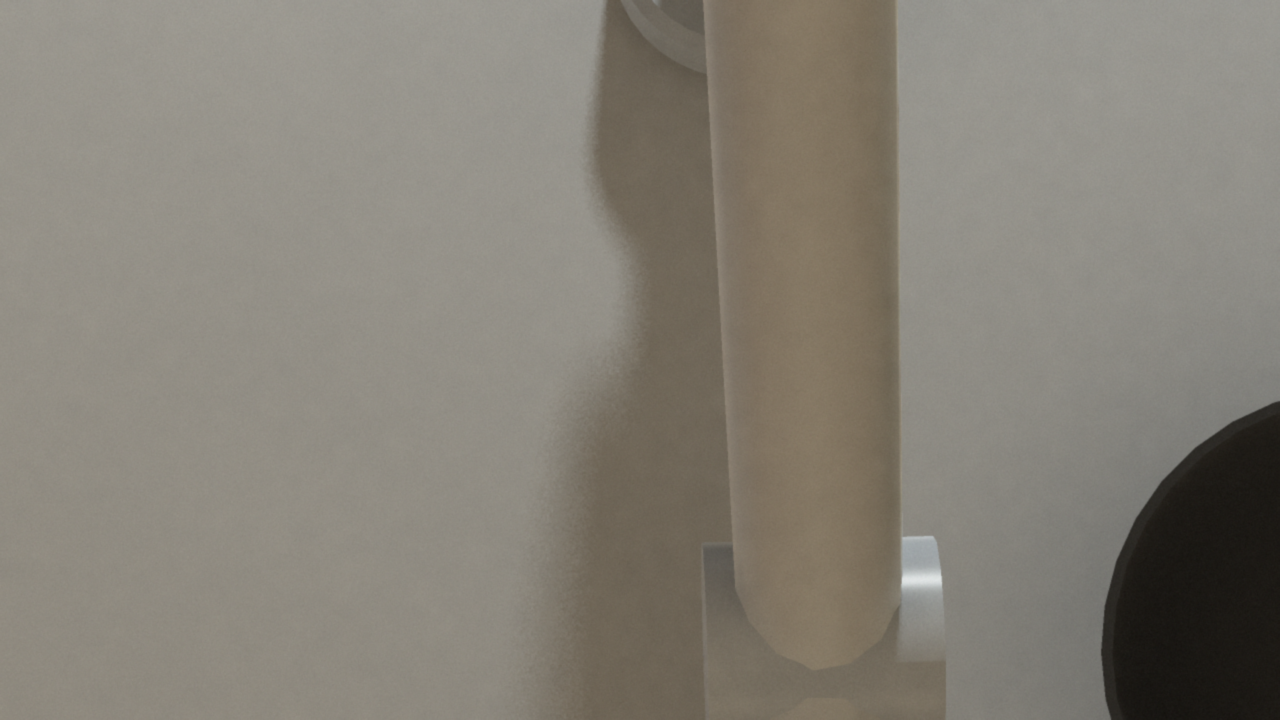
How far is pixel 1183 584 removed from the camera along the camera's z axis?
46.24 inches

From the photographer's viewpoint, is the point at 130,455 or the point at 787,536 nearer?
the point at 787,536

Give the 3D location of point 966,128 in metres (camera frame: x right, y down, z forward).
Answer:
(0.092, -0.065, 1.205)

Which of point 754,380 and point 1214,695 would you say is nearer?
point 754,380

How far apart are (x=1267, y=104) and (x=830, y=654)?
24.2cm

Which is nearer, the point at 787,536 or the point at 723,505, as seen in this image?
the point at 787,536

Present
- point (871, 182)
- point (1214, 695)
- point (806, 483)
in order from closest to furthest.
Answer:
point (871, 182) < point (806, 483) < point (1214, 695)

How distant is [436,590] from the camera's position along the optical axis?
1.188 metres

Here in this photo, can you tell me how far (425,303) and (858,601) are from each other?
201 millimetres

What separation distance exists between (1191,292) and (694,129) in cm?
14.6

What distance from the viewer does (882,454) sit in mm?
1017

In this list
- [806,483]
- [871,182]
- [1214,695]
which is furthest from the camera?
[1214,695]

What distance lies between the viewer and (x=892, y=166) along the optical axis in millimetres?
952

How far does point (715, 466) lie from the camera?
119.3 centimetres

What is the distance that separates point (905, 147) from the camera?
120.5 cm

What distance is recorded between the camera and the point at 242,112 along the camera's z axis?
1205 millimetres

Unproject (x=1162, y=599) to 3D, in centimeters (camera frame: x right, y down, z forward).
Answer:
(14.2, 6.5, 116.9)

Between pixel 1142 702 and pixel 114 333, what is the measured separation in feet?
0.991

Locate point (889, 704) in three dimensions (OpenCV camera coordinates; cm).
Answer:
(6.2, 8.6, 107.0)

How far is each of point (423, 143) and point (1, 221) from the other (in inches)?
4.73

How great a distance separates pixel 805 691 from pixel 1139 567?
12.8 cm

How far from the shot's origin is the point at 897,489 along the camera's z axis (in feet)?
3.397

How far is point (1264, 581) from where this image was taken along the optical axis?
1185 millimetres
